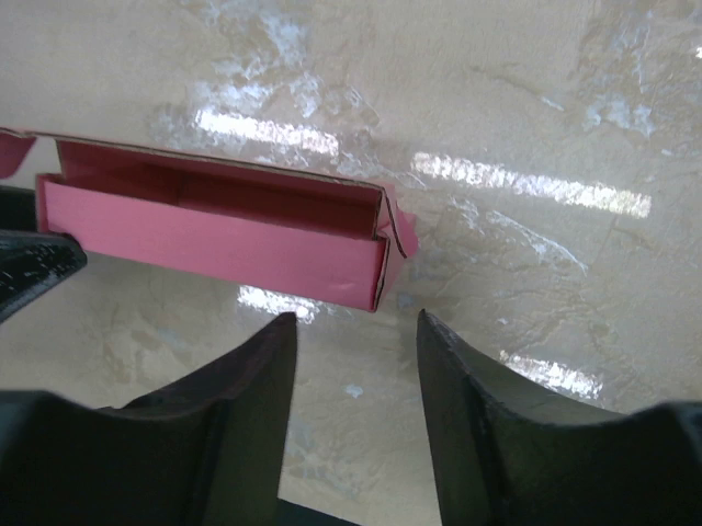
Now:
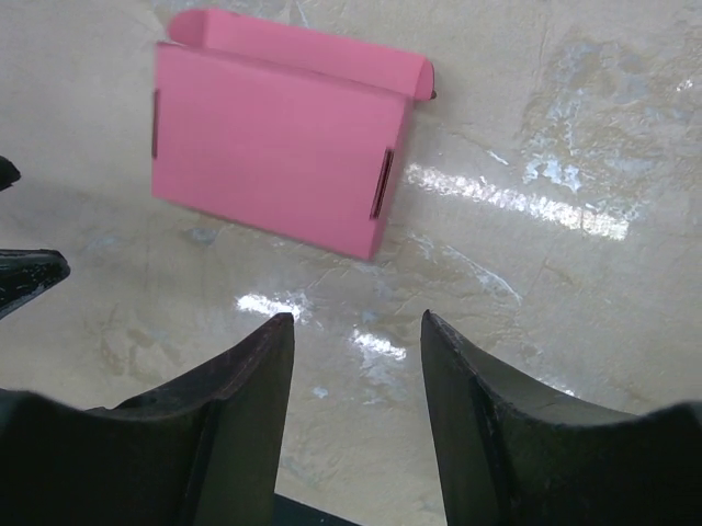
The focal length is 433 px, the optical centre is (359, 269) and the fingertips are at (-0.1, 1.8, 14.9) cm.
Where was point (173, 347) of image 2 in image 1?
[184, 349]
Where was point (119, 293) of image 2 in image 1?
[119, 291]
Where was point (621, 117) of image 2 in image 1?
[700, 42]
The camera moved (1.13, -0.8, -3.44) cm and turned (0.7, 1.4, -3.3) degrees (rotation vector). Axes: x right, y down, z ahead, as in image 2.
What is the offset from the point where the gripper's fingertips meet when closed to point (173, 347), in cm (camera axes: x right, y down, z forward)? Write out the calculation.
Match in image 1: (184, 349)
Lens distortion: small
Corrected for the turn = (184, 349) rotated by (-0.7, -1.4, 3.3) degrees = (167, 345)
Parallax in x = 167 − 173 = -6 px, too small to triangulate
Depth ≈ 26.9 cm
Right of the camera = (x − centre x) × depth ÷ focal length = (173 − 359) × 26.9 ÷ 433 = -11.6 cm
Down from the camera = (y − centre y) × depth ÷ focal length = (347 − 269) × 26.9 ÷ 433 = 4.8 cm
Offset = (right, down, depth) − fingertips = (-11.6, 4.8, 26.9) − (-0.1, 1.8, 14.9) = (-11.5, 3.0, 12.0) cm
Would closing now pinch that exact spot? no
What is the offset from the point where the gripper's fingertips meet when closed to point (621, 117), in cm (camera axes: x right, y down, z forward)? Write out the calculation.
Match in image 1: (700, 42)
Lens distortion: small
Corrected for the turn = (700, 42) rotated by (-0.7, -1.4, 3.3) degrees = (693, 72)
Parallax in x = 693 − 621 = 72 px
Pixels from centre = 693 − 359 = 334 px
Depth = (focal length × move right − pixels from centre × move ahead) ÷ parallax = (433 × 1.13 − 334 × (-3.44)) ÷ 72 = (489.29 − (-1148.96)) ÷ 72 = 1638.25 ÷ 72 = 22.8 cm
Right of the camera ≈ 14.0 cm
Down from the camera ≈ -8.1 cm
Offset = (right, down, depth) − fingertips = (14.0, -8.1, 22.8) − (-0.1, 1.8, 14.9) = (14.1, -9.9, 7.9) cm
Would closing now pinch that exact spot? no
